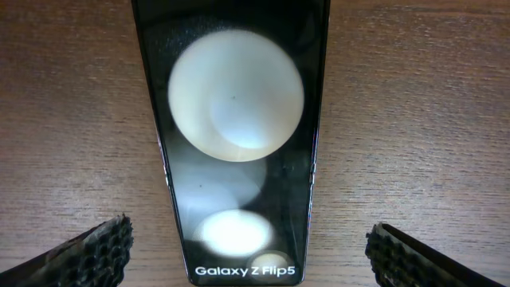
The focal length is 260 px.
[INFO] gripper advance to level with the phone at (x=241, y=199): 1.4 inches
